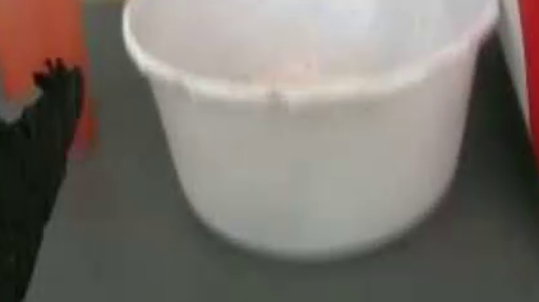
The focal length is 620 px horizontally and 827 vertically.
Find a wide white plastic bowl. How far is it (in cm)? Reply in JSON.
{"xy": [303, 45], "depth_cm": 51.2}
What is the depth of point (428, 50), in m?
0.450
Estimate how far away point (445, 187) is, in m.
0.389
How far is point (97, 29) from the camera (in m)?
0.636
